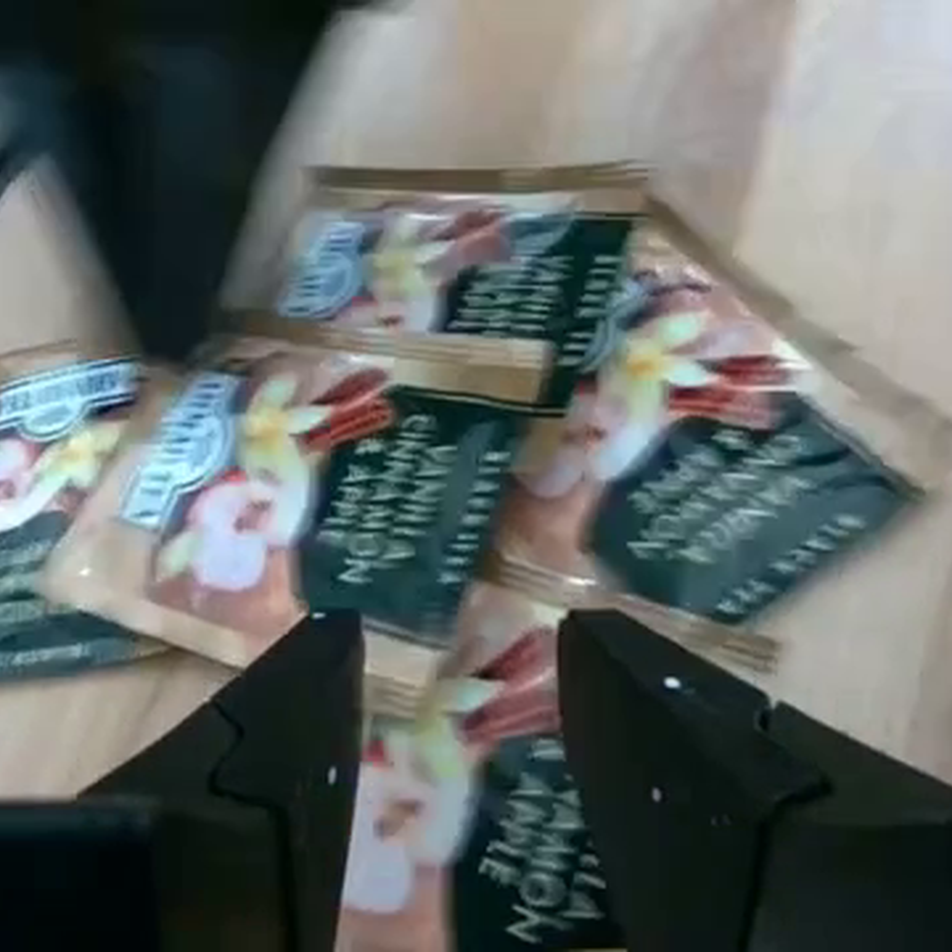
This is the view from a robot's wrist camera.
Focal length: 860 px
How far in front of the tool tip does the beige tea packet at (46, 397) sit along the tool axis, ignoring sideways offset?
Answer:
Roughly 83mm ahead of the tips.
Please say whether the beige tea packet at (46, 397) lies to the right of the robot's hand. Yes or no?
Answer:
no
